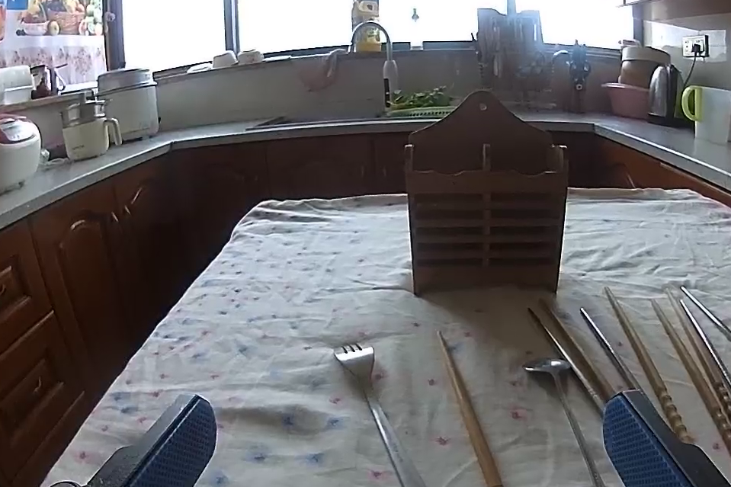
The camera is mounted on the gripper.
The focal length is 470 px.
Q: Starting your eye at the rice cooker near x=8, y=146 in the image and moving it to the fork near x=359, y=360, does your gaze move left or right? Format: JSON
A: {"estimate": "right"}
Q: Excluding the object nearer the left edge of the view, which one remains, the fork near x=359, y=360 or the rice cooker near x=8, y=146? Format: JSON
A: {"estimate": "the fork"}
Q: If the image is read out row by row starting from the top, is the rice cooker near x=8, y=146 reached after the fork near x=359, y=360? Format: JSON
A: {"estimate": "no"}
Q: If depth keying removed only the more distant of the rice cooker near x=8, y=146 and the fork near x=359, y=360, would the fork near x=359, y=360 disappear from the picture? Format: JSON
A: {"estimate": "no"}
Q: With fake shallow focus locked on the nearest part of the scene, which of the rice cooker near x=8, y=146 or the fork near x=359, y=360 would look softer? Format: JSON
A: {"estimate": "the rice cooker"}
